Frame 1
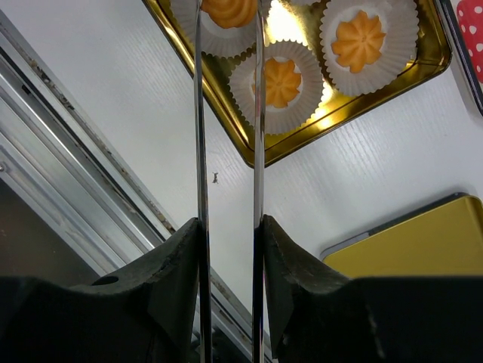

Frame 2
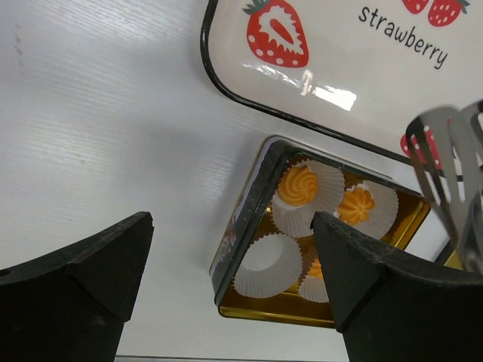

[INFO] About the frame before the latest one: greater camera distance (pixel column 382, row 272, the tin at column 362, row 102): Pixel column 382, row 272
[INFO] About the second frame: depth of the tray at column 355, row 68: 264 mm
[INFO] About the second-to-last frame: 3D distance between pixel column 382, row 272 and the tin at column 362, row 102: 205 mm
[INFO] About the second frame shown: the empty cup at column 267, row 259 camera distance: 322 mm
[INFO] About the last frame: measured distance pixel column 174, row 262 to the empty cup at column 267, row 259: 99 mm
